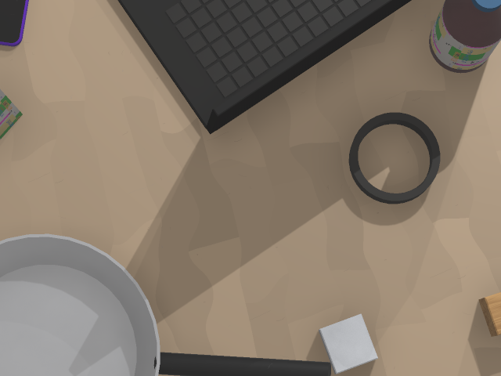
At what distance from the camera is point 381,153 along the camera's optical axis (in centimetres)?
138.6

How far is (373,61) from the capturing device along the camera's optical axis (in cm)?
140.0

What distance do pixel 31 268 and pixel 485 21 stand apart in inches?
20.32

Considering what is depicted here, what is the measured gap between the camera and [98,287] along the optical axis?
1365 mm

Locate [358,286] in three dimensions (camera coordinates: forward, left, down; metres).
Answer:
(1.366, -0.111, 0.100)

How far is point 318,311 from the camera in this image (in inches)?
53.67

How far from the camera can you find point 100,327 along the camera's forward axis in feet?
4.458

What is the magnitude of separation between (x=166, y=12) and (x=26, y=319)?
34.8 cm

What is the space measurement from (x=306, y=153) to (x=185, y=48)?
0.167 m

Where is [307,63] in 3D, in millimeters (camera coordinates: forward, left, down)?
(1278, -54, -119)

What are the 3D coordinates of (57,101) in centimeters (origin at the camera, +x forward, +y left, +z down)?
(139.7, 20.1, -9.0)

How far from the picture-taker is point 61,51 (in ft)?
4.608

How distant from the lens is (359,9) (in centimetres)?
139.6

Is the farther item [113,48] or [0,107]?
[113,48]

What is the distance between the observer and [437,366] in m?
1.354

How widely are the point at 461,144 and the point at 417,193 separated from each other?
0.254 feet

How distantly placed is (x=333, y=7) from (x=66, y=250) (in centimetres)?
37.2

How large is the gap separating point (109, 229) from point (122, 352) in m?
0.126

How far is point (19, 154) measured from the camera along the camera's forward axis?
54.69 inches
